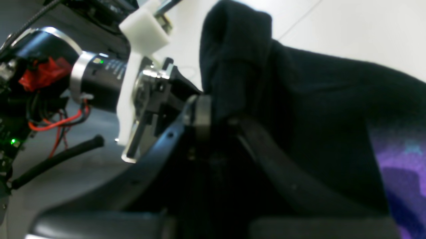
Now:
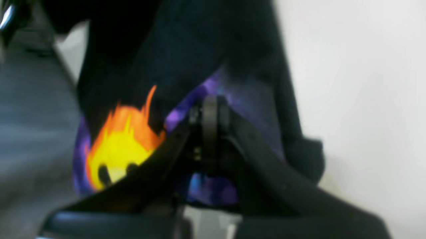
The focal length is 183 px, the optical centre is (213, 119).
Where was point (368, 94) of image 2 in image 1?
out of view
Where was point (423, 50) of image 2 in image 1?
out of view
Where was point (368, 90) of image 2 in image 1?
out of view
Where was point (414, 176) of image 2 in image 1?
out of view
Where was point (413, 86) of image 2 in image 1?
out of view
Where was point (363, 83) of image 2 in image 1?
out of view
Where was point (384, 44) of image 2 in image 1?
out of view
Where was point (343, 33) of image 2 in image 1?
out of view
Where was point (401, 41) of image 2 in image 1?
out of view
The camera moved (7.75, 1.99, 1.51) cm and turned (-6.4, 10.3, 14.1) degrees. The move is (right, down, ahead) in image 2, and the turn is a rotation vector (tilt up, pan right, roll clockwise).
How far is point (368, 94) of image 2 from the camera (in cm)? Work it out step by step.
Match in image 1: out of view, so can't triangulate
Estimated depth: about 11.2 cm
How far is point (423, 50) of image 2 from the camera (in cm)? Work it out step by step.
Match in image 1: out of view, so can't triangulate
Estimated depth: about 10.1 cm
